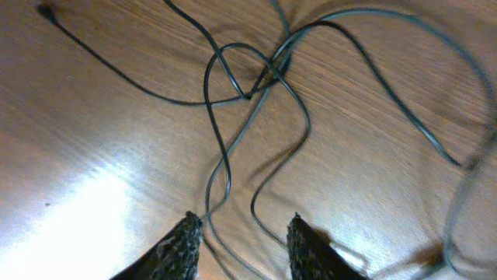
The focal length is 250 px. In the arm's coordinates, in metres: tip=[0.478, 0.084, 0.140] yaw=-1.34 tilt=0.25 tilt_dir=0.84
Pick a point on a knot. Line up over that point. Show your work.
Knot: pixel (278, 73)
Where the gripper would land: (270, 139)
Error right in the picture ≈ 0.005 m
Error up in the picture ≈ 0.058 m
Picture right, in the arm's axes = (cos(yaw), sin(yaw)) = (cos(-1.34), sin(-1.34)) = (0.229, -0.973)
Picture up, in the arm's axes = (-sin(yaw), cos(yaw)) = (0.973, 0.229)
Move = error right · picture right + error up · picture up = 0.005 · (0.229, -0.973) + 0.058 · (0.973, 0.229) = (0.058, 0.008) m
Goal = tip + move = (0.478, 0.084) + (0.058, 0.008) = (0.536, 0.092) m
Length of the move = √(0.058² + 0.008²) = 0.059 m
Lined up already (within 0.02 m)? 0.059 ≥ 0.02, so no
